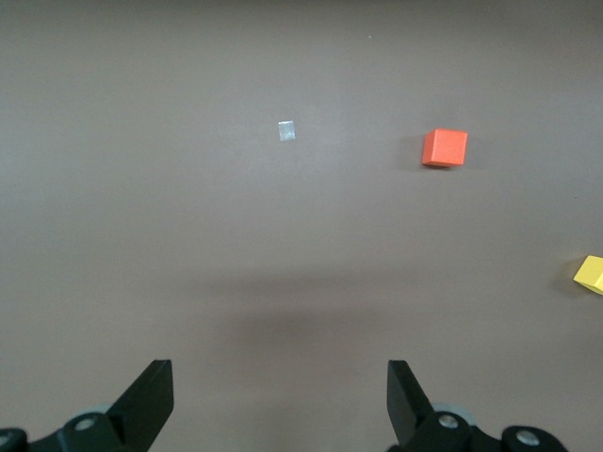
- What's the camera's distance to pixel x=553, y=28? A rough figure will do. Reply in plain English.
- About 56 cm from the camera.
- how far is it pixel x=549, y=410 to pixel x=553, y=28
A rough figure will do. Reply in plain English.
- Somewhere around 64 cm.
- Could you estimate how far pixel x=47, y=237 is from the camera? A rough figure will do. Reply in plain English.
- 60 cm.
- Pixel x=534, y=395 closer than pixel x=108, y=426? (Y/N)
- N.
- Tell me the distance from the viewpoint to pixel x=549, y=410. A rough figure will do. Reply in plain English.
- It's 65 cm away.
- What's the range from the camera to pixel x=370, y=176? A rough figure will do. Reply in plain English.
- Pixel x=370, y=176 sits about 59 cm away.
